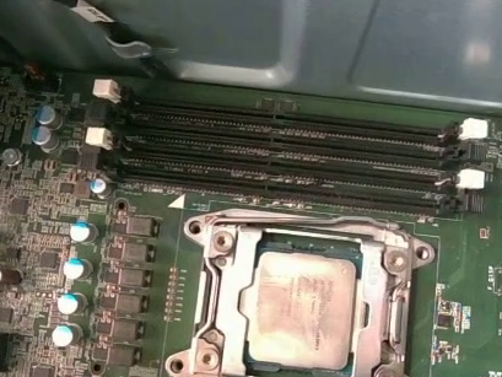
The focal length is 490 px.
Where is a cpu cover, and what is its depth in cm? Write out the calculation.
Pixel: (386, 299)
Opposite edges: (198, 300), (407, 317)
Apparent size = √((407 - 198)² + (317 - 300)²) = 210 px
Physical size ≈ 8.3 cm
Depth = focal length × physical size / apparent size = 490 × 8.3 / 210 = 19.4 cm
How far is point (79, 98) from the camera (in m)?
0.209
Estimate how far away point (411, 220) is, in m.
0.202
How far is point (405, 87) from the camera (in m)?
0.198
